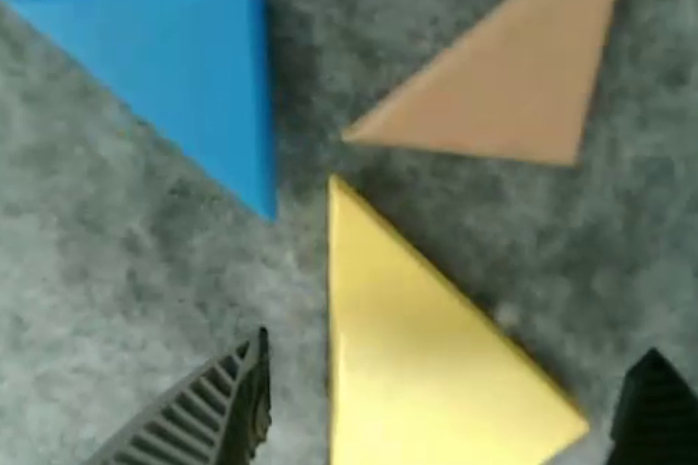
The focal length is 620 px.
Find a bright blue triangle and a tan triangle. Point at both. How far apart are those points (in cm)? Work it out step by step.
Bright blue triangle: pixel (180, 65), depth ≈ 10.6 cm
Tan triangle: pixel (504, 88), depth ≈ 11.2 cm
Difference in the image plane ≈ 5.7 cm
Depth difference = 11.2 - 10.6 = 0.6 cm
Straight-line distance = sqrt(difference in the image plane^2 + depth difference^2) = sqrt(5.7^2 + 0.6^2) = 5.7 cm
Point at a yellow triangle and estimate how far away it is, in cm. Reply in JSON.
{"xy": [422, 404], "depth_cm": 13.5}
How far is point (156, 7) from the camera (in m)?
0.103
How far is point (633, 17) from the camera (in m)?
0.111
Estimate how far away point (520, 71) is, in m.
0.110
